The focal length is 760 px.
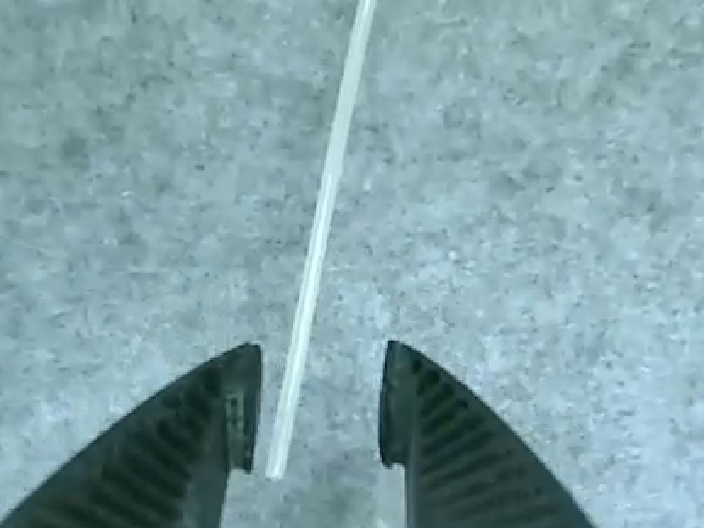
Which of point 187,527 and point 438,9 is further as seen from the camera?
point 438,9

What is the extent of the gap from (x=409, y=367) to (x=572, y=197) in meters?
0.056

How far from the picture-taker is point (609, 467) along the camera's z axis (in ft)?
0.532

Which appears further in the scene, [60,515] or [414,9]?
[414,9]

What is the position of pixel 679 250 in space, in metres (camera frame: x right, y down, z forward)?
(0.066, -0.003, 0.158)

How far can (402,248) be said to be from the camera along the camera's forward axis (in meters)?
0.153

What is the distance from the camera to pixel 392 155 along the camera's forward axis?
5.94 inches

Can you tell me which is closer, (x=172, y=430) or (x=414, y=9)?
(x=172, y=430)

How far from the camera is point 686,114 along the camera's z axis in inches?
6.09

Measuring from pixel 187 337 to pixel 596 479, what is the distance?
3.49 inches

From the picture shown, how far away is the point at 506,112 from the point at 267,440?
0.081m

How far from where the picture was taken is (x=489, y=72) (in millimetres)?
150

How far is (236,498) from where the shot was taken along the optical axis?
0.512 feet

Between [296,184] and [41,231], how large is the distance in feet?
0.165

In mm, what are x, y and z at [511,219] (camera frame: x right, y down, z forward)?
(32, -9, 154)

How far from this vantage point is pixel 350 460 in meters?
0.157

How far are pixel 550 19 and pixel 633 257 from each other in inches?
1.99

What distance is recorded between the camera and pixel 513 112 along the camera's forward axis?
152mm

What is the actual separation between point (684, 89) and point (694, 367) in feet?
0.186

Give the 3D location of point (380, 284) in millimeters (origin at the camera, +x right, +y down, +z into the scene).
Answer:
(6, 4, 154)

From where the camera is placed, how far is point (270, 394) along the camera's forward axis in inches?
6.09
